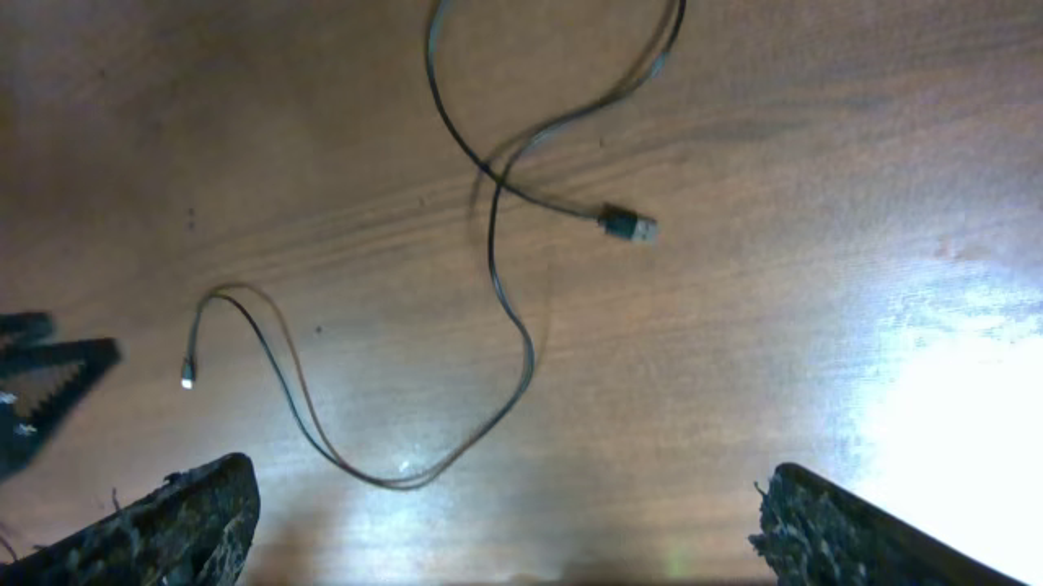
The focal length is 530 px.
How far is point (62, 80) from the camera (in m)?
0.419
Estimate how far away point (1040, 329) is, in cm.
27.5
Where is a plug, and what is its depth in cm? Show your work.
Pixel: (631, 227)
Edge pixels: (601, 216), (656, 234)
Span in the image = sqrt((656 - 601)^2 + (234 - 216)^2) = 58 px
Physical span ≈ 3.5 cm
Distance from the camera = focal length * physical span / span in the image = 530 * 3.5 / 58 = 32.0 cm
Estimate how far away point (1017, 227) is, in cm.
26.4
